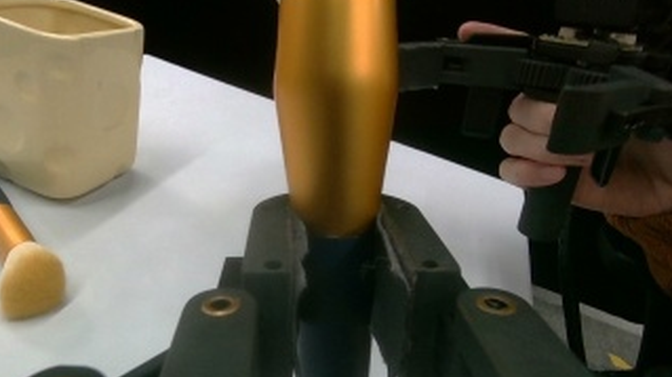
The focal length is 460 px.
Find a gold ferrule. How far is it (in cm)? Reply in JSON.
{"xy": [336, 43], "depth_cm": 7.0}
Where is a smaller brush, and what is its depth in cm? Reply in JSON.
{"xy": [32, 274], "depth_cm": 21.3}
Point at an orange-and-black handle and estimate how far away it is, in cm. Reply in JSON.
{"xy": [5, 226], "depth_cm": 24.1}
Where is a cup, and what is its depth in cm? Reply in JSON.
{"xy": [51, 49], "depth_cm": 24.1}
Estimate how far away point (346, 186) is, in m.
0.078
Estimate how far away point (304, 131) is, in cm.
7.6
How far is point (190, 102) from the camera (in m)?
0.498
